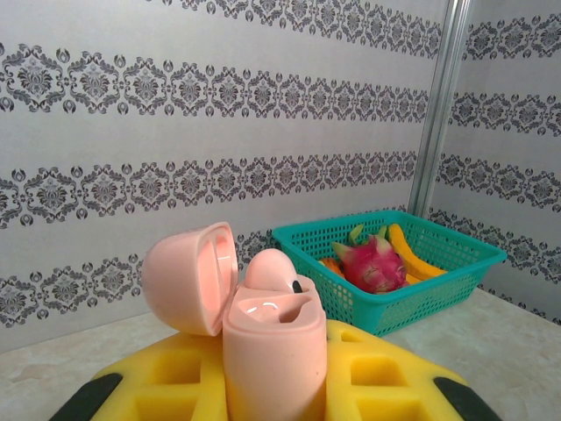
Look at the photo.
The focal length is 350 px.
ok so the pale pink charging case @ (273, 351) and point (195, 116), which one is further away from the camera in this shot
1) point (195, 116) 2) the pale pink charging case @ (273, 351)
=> 1
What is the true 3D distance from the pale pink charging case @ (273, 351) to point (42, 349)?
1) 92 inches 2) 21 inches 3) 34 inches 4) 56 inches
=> 2
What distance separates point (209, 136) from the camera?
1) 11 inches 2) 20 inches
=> 2
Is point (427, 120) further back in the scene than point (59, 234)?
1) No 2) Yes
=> 2
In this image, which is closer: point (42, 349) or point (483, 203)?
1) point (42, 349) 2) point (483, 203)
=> 1
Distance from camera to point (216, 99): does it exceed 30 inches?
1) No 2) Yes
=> 1
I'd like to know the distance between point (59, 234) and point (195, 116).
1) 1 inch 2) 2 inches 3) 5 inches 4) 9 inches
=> 4
